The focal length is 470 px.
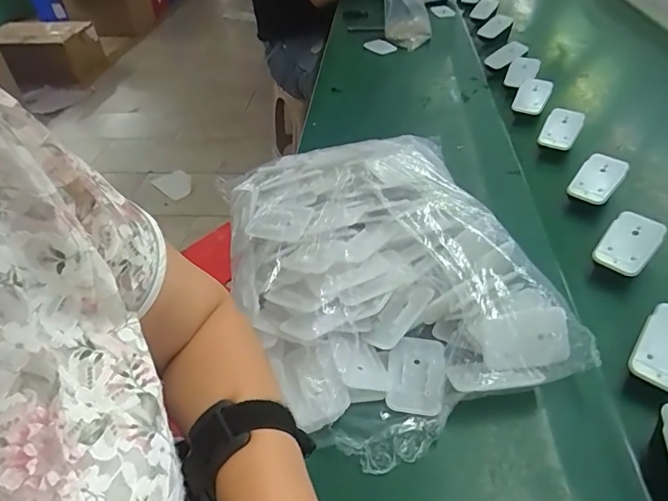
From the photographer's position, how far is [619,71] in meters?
0.85

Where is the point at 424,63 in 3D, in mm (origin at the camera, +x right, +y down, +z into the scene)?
(156, -323, 813)

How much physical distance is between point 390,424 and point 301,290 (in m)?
0.13

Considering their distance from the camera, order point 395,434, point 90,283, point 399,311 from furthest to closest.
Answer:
point 399,311 > point 395,434 > point 90,283

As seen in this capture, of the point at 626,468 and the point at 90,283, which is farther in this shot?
the point at 626,468

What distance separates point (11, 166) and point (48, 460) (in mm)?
107

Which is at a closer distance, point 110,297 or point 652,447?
point 110,297

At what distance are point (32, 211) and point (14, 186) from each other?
0.01 meters

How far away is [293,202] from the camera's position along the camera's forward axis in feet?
1.53

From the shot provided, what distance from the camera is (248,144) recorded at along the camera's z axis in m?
2.08

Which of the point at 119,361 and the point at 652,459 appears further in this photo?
the point at 652,459

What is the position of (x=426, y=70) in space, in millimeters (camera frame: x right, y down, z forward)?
(157, -306, 798)

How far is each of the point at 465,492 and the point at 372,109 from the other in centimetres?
80.8

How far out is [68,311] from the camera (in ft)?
0.66

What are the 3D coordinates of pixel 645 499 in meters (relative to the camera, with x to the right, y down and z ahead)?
(0.200, 0.160, 0.302)

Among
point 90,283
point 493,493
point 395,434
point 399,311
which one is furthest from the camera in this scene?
point 399,311

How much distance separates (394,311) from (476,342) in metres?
0.07

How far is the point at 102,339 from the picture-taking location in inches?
8.25

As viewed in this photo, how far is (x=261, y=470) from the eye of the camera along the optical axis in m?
0.25

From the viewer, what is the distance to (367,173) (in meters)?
0.45

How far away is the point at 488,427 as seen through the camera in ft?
1.14

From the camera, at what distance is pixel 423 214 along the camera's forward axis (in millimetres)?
403

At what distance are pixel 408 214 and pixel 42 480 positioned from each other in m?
0.32
